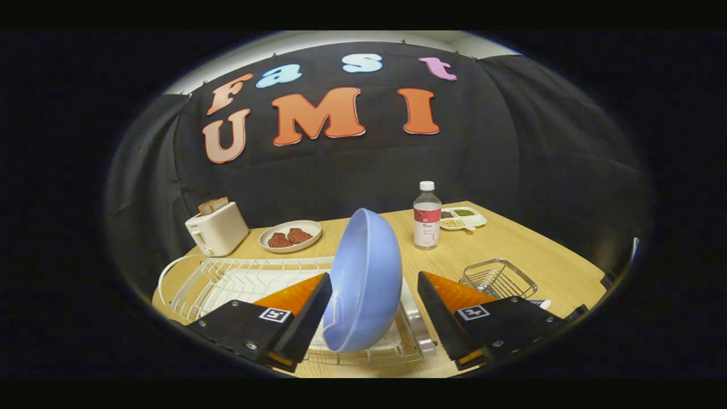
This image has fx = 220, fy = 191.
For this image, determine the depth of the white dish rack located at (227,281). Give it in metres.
0.407 metres

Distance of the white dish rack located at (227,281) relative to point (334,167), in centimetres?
45.3 centimetres

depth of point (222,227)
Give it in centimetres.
50.8 centimetres

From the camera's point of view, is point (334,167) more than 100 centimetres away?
No

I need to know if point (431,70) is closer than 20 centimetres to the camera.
No

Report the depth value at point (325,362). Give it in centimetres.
22.7 centimetres

